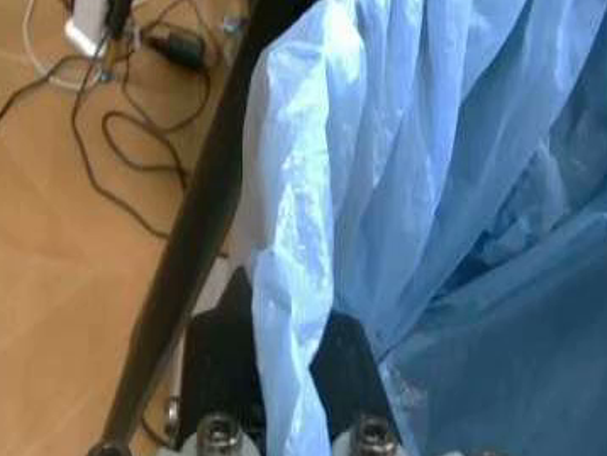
### Is the spot at pixel 12,429 less than 100 cm out from the lens?
[a] Yes [b] No
a

### What's the depth to the spot at pixel 89,189?
[a] 105 cm [b] 34 cm [c] 184 cm [d] 60 cm
a

### What's the z-distance of the spot at pixel 87,16 from the camera?
[a] 245 cm [b] 118 cm
b

### which one closer to camera, the spot at pixel 50,448 or the spot at pixel 21,99?
[a] the spot at pixel 21,99 [b] the spot at pixel 50,448
b

